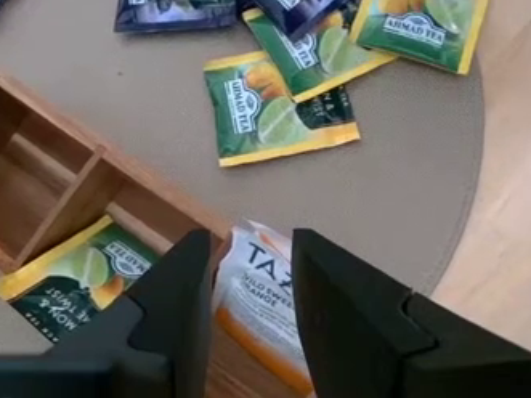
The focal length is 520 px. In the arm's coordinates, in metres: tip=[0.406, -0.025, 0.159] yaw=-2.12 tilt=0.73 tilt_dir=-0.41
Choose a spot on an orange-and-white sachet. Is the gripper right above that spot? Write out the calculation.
Orange-and-white sachet: pixel (254, 292)
Where the gripper would land: (266, 307)
Gap right in the picture ≈ -0.004 m
Gap up in the picture ≈ 0.006 m
Picture right, in the arm's axes = (cos(yaw), sin(yaw)) = (cos(-2.12), sin(-2.12)) = (-0.522, -0.853)
Picture up, in the arm's axes = (-sin(yaw), cos(yaw)) = (0.853, -0.522)
Move = gap right * picture right + gap up * picture up = -0.004 * (-0.522, -0.853) + 0.006 * (0.853, -0.522) = (0.007, 0.000) m
Target = tip + move = (0.406, -0.025) + (0.007, 0.000) = (0.413, -0.025) m
Length of the move = sqrt(0.007^2 + 0.000^2) = 0.007 m
Lined up (within 0.02 m)? 0.007 < 0.02, so yes
